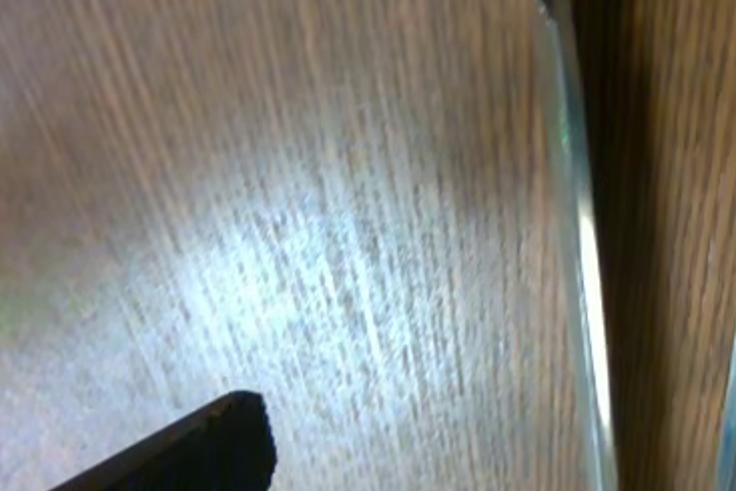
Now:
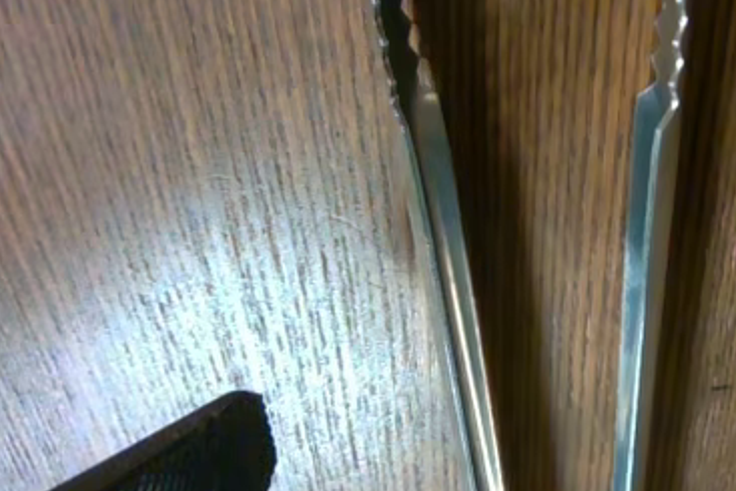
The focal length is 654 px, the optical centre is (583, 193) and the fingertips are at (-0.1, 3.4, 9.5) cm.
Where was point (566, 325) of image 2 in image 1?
[688, 248]
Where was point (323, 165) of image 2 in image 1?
[444, 77]
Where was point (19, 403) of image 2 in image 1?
[139, 320]
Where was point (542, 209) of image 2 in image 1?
[672, 123]
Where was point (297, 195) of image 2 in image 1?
[415, 110]
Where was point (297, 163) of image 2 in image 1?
[417, 76]
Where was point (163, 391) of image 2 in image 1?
[275, 311]
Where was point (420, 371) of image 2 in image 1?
[532, 295]
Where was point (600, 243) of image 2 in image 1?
[731, 161]
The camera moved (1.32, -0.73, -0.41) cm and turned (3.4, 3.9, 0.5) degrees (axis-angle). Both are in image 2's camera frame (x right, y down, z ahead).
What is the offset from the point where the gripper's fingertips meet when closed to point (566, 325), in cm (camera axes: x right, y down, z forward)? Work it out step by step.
In image 1: (688, 248)
Lens distortion: small
Without the rotation = (688, 248) rotated by (-3.4, -3.9, -0.5) degrees = (644, 286)
Shift in x = 644 - 566 = 78 px
Pixels from centre = 644 - 583 = 61 px
Depth = (focal length * move right - pixels from centre * move ahead) / shift = (654 * 1.32 - 61 * (-0.41)) / 78 = (863.28 - (-25.01)) / 78 = 888.29 / 78 = 11.4 cm
Right of the camera = (x - centre x) * depth / focal length = (566 - 583) * 11.4 / 654 = -0.3 cm
Down from the camera = (y - centre y) * depth / focal length = (325 - 193) * 11.4 / 654 = 2.3 cm
Offset = (right, down, depth) - fingertips = (-0.3, 2.3, 11.4) - (-0.1, 3.4, 9.5) = (-0.2, -1.1, 1.9) cm
Is that point where the fingertips would close? no
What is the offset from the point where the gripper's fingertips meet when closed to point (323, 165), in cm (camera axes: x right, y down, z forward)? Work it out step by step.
In image 1: (444, 77)
Lens distortion: small
Without the rotation = (444, 77) rotated by (-3.4, -3.9, -0.5) degrees = (397, 116)
Shift in x = 397 - 323 = 74 px
Pixels from centre = 397 - 583 = -186 px
Depth = (focal length * move right - pixels from centre * move ahead) / shift = (654 * 1.32 - (-186) * (-0.41)) / 74 = (863.28 - 76.26) / 74 = 787.02 / 74 = 10.6 cm
Right of the camera = (x - centre x) * depth / focal length = (323 - 583) * 10.6 / 654 = -4.2 cm
Down from the camera = (y - centre y) * depth / focal length = (165 - 193) * 10.6 / 654 = -0.5 cm
Offset = (right, down, depth) - fingertips = (-4.2, -0.5, 10.6) - (-0.1, 3.4, 9.5) = (-4.1, -3.9, 1.1) cm
Is that point where the fingertips would close? no
